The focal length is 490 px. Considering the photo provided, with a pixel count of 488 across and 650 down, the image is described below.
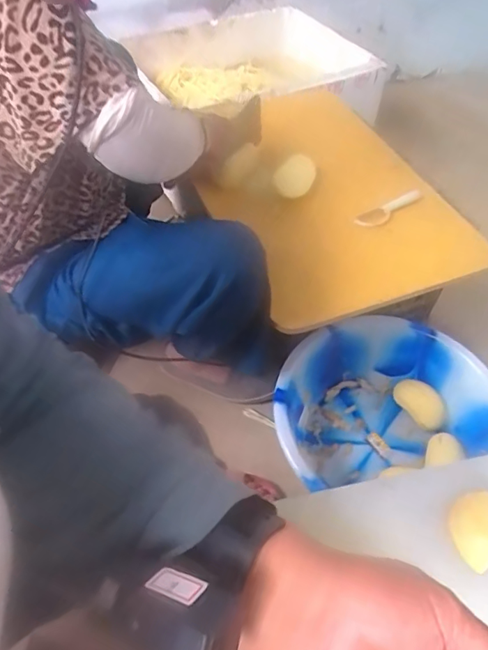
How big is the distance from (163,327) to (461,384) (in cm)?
52.6

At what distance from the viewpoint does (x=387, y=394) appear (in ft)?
2.97

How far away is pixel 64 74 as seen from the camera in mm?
437

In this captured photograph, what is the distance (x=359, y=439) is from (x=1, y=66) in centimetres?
72.7

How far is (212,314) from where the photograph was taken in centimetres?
63.1

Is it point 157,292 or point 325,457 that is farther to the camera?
point 325,457

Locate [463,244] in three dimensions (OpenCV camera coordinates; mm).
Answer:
(351, -128, 764)

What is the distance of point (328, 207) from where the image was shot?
87.6 cm

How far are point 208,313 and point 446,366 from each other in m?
0.46

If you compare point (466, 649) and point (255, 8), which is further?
point (255, 8)

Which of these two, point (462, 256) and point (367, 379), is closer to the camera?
point (462, 256)

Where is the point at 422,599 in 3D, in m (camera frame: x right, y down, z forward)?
(0.083, 0.128, 0.226)

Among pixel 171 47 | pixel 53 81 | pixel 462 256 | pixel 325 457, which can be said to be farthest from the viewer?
pixel 171 47

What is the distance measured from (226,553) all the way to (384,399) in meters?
0.72

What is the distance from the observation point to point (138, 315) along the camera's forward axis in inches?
24.82

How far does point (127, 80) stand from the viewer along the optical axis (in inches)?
18.04

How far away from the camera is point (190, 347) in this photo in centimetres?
71.2

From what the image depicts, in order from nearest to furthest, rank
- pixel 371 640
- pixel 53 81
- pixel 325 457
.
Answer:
1. pixel 371 640
2. pixel 53 81
3. pixel 325 457

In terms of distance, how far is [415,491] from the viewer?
0.52 metres

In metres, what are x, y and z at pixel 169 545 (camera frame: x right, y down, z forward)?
(-0.035, 0.104, 0.235)

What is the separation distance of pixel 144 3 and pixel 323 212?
35.04 inches

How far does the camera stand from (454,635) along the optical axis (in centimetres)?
22.4

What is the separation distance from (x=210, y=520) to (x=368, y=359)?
0.71 m
